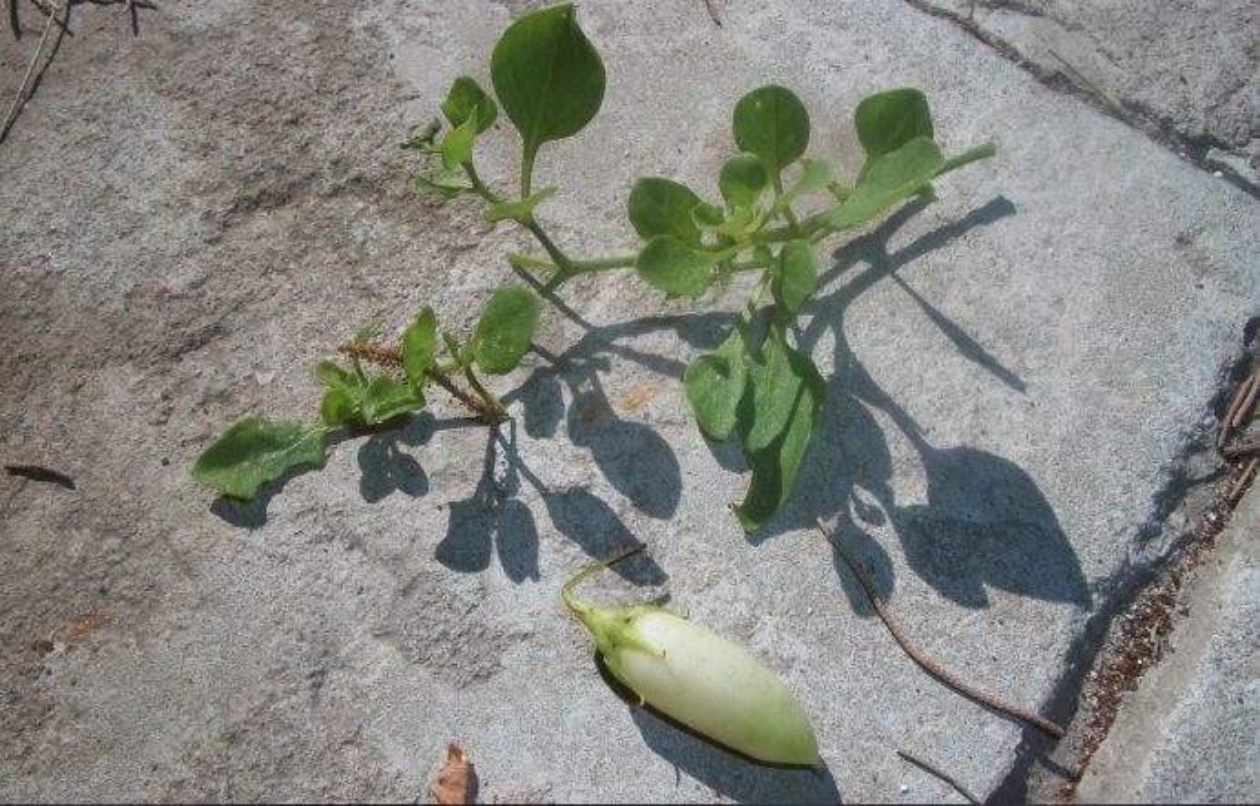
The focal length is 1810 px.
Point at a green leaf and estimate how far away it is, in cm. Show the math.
Location: (775, 423)
Opposite edges: (759, 527), (781, 329)
Apparent size = √((781 − 759)² + (527 − 329)²) = 199 px
True size ≈ 1.5 cm
Depth = focal length × true size ÷ apparent size = 1810 × 1.5 ÷ 199 = 13.6 cm
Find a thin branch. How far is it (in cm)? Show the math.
Location: (923, 659)
Opposite edges: (815, 522), (1062, 737)
Apparent size = √((1062 − 815)² + (737 − 522)²) = 327 px
True size ≈ 2.4 cm
Depth = focal length × true size ÷ apparent size = 1810 × 2.4 ÷ 327 = 13.3 cm
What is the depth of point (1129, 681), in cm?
13.4
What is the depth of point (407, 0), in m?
0.163
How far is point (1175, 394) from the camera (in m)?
0.141
